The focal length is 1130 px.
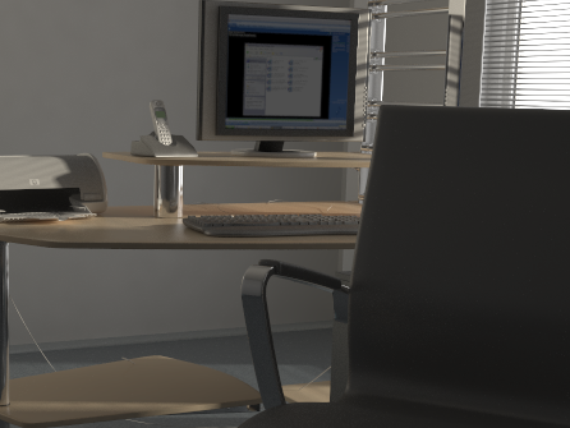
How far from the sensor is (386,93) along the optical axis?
4951 mm

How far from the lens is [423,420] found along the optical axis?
6.24ft

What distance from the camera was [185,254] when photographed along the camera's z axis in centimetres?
490

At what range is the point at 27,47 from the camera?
175 inches

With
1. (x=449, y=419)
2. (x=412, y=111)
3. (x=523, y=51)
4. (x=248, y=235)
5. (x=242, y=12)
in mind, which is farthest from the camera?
(x=523, y=51)

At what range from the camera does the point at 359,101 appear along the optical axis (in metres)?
3.31

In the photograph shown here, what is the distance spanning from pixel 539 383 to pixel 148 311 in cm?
299

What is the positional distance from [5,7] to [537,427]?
3068 mm

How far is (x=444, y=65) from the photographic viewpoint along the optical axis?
3.28m

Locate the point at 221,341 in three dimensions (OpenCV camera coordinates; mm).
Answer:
(-275, 555, 4895)

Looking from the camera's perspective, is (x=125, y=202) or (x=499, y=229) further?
(x=125, y=202)

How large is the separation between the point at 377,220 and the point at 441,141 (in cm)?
19

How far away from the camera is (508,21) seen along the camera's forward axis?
4528mm

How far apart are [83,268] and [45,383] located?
170cm

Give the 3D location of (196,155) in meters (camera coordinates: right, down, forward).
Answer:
(-0.24, -0.16, 3.09)

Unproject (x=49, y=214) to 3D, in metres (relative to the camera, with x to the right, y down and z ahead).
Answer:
(-0.61, 0.00, 2.92)

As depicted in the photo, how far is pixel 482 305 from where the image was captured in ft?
6.70

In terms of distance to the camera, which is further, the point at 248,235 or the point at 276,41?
the point at 276,41

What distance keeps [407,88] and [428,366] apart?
9.32ft

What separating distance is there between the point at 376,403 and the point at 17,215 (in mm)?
1160

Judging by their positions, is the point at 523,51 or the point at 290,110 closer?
the point at 290,110

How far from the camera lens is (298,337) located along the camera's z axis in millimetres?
5036

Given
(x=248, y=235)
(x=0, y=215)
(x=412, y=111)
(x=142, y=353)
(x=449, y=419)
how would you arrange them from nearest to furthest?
(x=449, y=419)
(x=412, y=111)
(x=248, y=235)
(x=0, y=215)
(x=142, y=353)
